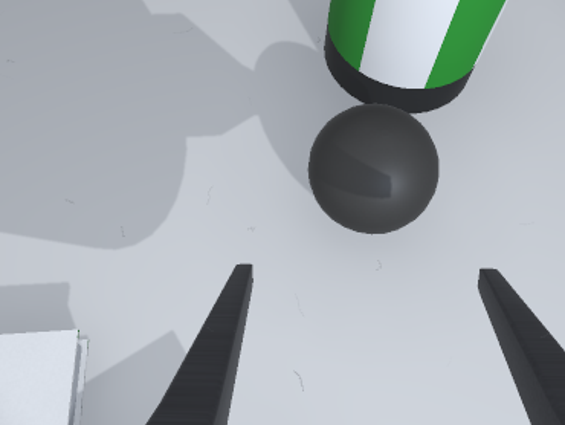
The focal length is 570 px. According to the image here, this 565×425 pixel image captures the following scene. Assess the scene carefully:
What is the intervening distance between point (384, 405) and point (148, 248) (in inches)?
3.31

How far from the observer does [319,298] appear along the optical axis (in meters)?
0.177

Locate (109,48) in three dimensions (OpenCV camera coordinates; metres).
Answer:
(-0.066, -0.062, 0.217)

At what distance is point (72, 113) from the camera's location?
20.3 centimetres

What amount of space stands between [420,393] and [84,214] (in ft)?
0.380

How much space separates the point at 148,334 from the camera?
0.171 m

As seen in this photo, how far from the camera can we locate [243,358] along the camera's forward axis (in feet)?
0.553

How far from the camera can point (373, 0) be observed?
0.553 ft

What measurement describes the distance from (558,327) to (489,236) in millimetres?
34

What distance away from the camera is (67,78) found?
0.210 m

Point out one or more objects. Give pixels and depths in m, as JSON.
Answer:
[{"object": "ball", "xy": [373, 168], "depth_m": 0.155}]

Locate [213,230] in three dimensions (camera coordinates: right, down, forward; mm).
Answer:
(-22, 5, 186)

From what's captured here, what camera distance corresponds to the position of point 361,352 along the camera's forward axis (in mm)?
170

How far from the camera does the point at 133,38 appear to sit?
0.219 metres
